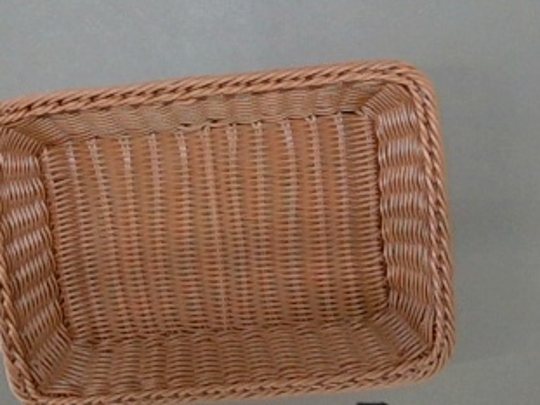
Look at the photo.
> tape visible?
no
